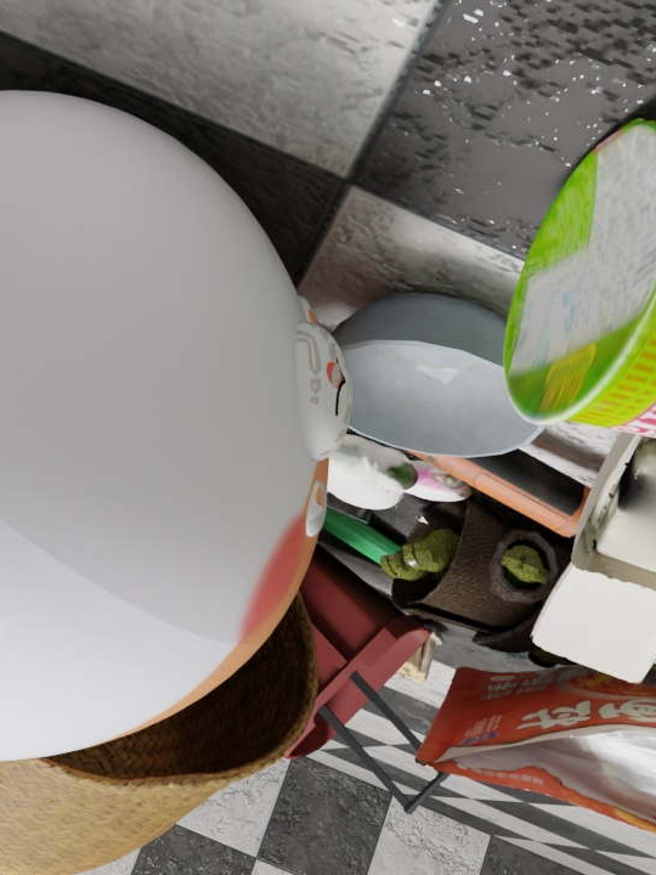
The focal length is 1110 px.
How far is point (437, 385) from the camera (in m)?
0.487
